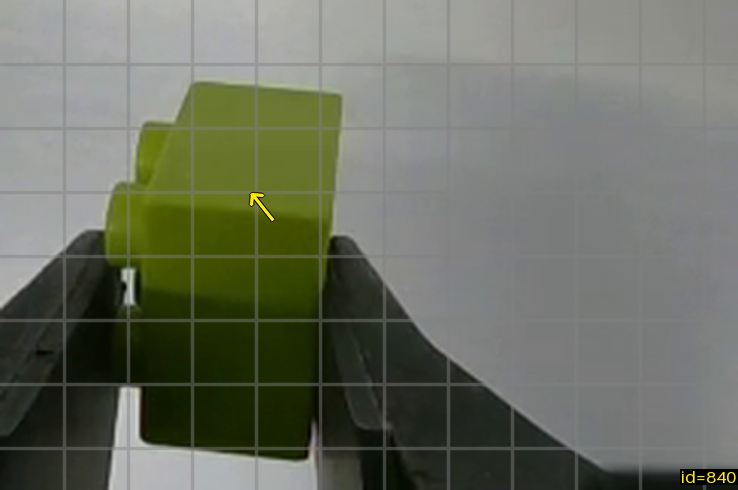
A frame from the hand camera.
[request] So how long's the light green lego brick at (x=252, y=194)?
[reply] 42 mm.
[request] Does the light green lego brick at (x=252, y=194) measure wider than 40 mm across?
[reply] No.
